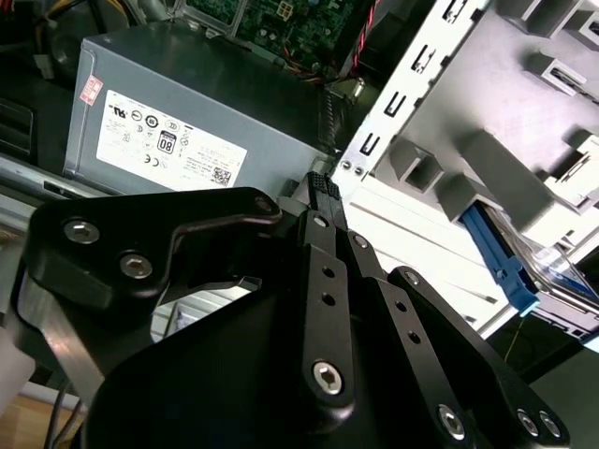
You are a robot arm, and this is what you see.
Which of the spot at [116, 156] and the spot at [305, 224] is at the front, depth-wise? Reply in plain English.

Of the spot at [116, 156] and the spot at [305, 224], the shallower in depth is the spot at [305, 224].

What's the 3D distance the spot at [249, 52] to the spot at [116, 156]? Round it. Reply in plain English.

The vector from the spot at [249, 52] to the spot at [116, 156] has a length of 0.15 m.

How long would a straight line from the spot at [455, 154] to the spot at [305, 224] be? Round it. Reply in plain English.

The direct distance between the spot at [455, 154] and the spot at [305, 224] works out to 0.29 m.

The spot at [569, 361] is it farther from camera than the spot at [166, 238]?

yes

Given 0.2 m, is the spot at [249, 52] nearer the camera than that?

no

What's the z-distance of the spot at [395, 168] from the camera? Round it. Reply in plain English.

From where the picture was taken, the spot at [395, 168] is about 0.35 m away.

